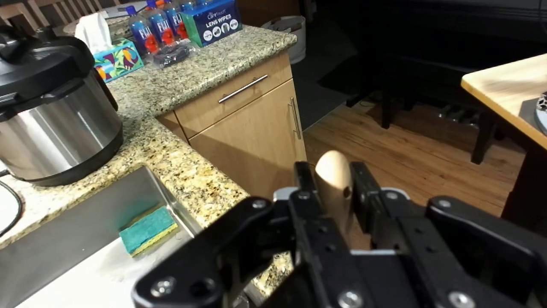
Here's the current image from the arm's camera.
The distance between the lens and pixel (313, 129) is 201 centimeters.
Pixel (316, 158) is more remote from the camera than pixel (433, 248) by 171 centimeters.
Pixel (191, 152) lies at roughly 66 centimeters from the camera.
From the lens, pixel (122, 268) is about 66 centimeters away.
